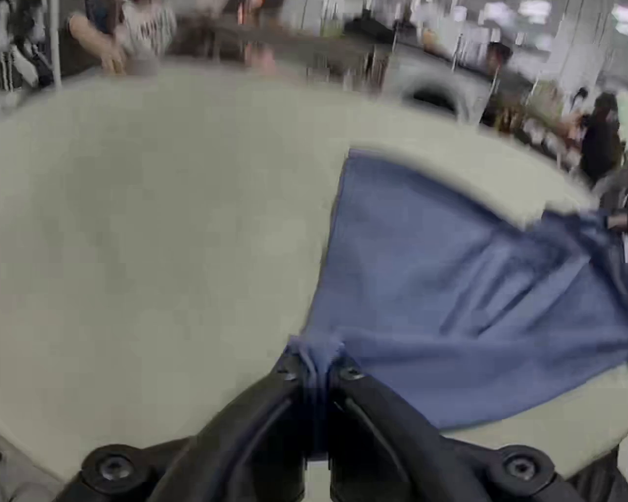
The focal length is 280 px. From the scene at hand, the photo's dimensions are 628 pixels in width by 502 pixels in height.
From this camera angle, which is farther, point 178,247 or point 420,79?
point 420,79

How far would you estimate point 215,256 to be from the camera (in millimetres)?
286

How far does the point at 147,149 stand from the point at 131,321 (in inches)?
15.53

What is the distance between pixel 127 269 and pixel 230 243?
11.8 cm

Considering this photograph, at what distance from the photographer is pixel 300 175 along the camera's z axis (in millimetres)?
468

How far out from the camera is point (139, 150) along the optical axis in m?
0.449

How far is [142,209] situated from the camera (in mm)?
316

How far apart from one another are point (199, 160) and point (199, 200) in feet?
0.465

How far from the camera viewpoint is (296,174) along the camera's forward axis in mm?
466

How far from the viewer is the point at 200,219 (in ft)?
1.068

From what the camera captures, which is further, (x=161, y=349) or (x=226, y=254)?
(x=226, y=254)

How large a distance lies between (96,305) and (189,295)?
0.096 meters

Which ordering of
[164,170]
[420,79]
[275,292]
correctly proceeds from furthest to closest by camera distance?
[420,79] → [164,170] → [275,292]

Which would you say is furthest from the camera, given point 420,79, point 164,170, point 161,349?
point 420,79

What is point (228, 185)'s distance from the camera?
15.72 inches

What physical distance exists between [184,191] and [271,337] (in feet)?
0.832

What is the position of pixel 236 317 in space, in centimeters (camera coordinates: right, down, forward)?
(-6.9, 6.1, 24.2)

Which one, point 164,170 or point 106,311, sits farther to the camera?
point 164,170

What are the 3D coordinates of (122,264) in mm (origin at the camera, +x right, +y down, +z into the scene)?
(-201, 17, 249)

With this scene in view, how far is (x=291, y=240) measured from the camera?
331mm

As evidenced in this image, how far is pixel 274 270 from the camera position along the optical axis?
29.1 centimetres

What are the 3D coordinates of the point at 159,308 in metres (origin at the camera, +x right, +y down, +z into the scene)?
(-0.141, 0.055, 0.228)

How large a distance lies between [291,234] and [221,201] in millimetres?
113
